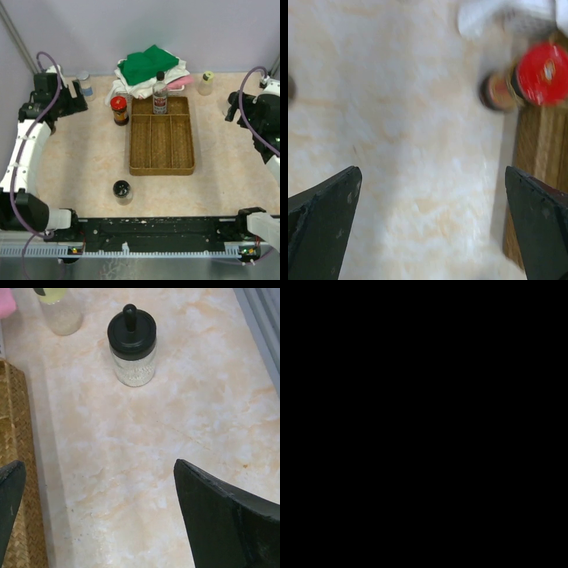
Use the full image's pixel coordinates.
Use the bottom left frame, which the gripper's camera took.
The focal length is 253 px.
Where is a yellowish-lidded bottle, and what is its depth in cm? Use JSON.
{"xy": [60, 308], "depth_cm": 40.0}
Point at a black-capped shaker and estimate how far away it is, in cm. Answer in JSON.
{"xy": [132, 343], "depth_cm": 31.2}
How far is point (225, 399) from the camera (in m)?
0.386
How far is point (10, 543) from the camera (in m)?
0.385
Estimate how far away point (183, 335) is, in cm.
42.3
